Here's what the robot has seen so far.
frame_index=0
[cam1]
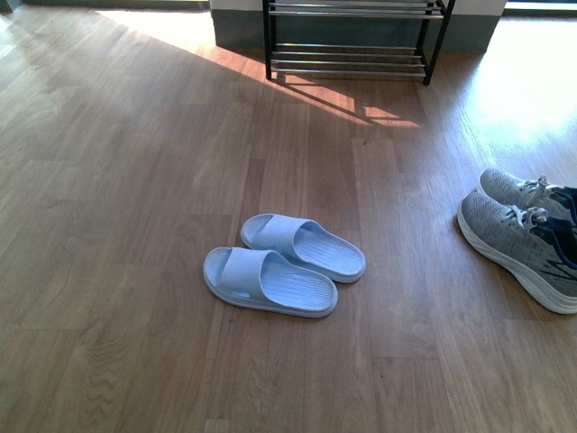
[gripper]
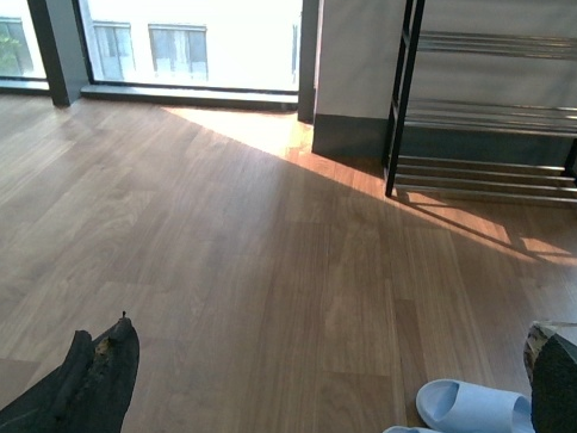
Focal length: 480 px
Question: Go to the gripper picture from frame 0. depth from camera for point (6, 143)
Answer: 142.8 cm.

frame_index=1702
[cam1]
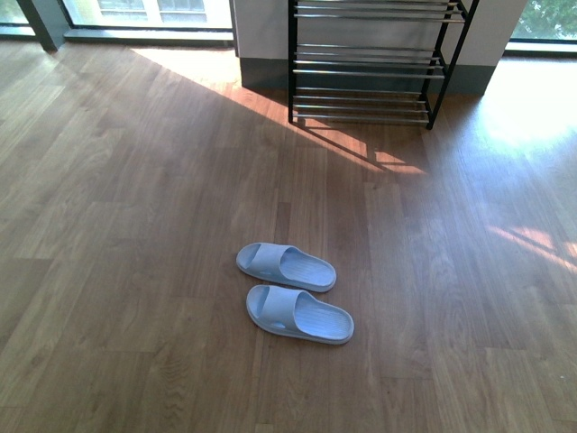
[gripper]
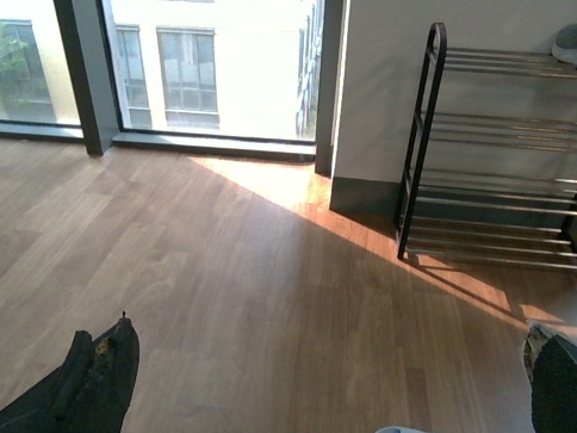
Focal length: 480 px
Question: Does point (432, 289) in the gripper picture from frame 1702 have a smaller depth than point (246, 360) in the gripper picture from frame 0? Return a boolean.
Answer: False

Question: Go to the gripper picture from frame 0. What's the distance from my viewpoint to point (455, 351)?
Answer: 74.7 cm.

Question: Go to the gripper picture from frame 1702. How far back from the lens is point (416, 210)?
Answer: 133.9 cm.

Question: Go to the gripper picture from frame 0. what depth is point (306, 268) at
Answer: 92.1 cm.

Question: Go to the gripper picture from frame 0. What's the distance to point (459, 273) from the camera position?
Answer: 91.1 cm.

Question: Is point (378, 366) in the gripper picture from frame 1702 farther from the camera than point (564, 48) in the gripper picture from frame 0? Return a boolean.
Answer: False

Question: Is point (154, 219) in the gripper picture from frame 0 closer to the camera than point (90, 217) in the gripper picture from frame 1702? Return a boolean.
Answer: True

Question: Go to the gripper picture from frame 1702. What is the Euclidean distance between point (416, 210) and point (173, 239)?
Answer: 66.9 cm.

